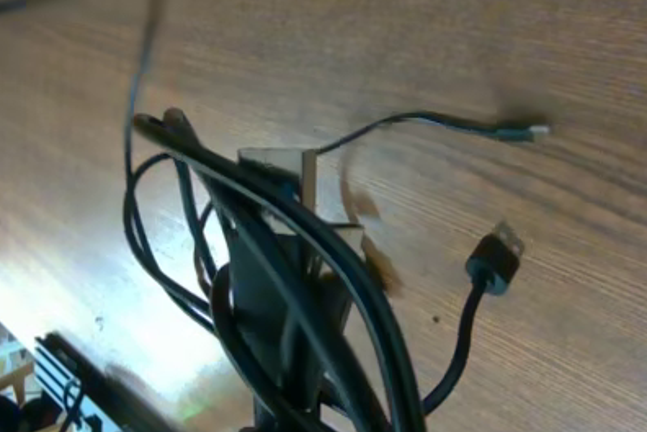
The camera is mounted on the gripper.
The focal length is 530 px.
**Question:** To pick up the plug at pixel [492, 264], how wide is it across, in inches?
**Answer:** 0.9 inches

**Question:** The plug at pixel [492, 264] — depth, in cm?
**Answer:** 26.6 centimetres

